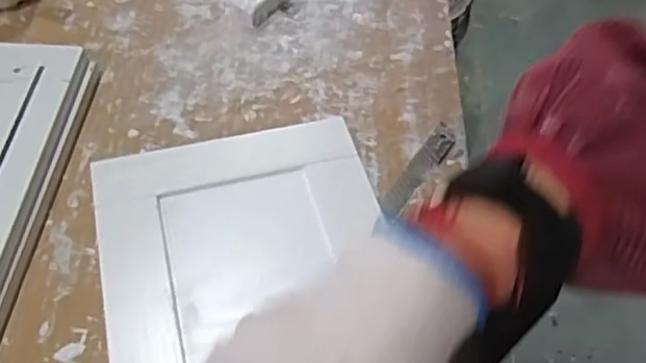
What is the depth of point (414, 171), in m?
0.437
